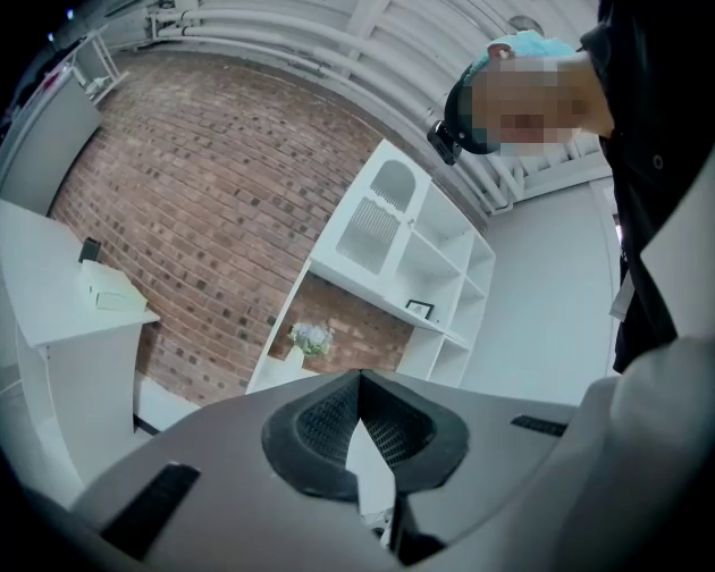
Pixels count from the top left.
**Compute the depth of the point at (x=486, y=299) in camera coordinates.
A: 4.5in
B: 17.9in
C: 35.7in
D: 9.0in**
C: 35.7in

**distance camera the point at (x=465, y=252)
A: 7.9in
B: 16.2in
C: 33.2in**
C: 33.2in

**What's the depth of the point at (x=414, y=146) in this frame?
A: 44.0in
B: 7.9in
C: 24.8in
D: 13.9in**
A: 44.0in

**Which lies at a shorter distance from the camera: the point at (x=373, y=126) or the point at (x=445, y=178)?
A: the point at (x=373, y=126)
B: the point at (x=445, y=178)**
A: the point at (x=373, y=126)

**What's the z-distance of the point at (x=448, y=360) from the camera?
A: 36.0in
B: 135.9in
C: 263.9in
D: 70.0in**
A: 36.0in

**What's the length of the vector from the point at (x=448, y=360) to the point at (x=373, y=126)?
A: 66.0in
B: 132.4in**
A: 66.0in

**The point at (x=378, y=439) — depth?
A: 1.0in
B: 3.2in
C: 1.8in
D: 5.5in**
B: 3.2in

